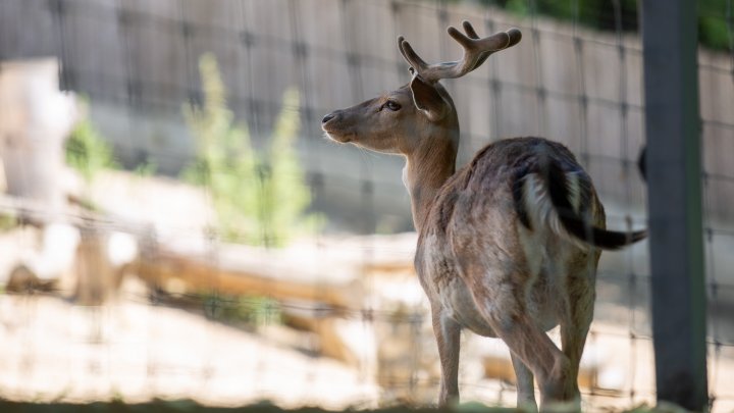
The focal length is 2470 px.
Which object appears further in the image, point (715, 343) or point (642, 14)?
point (715, 343)

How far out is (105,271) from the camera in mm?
18234

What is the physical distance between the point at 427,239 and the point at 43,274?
9293 millimetres

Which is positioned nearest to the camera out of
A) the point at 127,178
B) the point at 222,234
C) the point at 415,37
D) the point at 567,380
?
the point at 567,380

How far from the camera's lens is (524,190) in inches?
309

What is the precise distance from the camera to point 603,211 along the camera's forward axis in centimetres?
845

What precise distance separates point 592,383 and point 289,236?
6.72 m

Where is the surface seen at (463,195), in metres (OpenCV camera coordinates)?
(0.34, -0.04, 8.63)

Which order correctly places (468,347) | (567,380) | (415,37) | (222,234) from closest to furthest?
(567,380) < (468,347) < (222,234) < (415,37)

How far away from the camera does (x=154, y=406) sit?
488cm

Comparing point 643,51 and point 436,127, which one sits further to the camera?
point 436,127

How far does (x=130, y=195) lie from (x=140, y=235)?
5039 mm

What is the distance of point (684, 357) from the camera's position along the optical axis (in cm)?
579

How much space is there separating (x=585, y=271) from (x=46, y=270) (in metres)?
10.3

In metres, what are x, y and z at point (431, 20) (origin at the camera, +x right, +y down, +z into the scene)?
(0.74, -2.11, 28.14)

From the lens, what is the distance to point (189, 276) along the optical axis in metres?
18.9

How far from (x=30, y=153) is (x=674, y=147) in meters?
14.7

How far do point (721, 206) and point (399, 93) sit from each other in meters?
17.4

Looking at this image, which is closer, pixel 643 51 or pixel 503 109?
pixel 643 51

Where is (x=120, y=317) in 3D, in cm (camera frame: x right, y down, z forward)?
(-176, 79, 1764)

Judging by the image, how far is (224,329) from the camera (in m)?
18.9

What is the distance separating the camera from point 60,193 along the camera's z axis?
20031 mm

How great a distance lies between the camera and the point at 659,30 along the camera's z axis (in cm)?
581
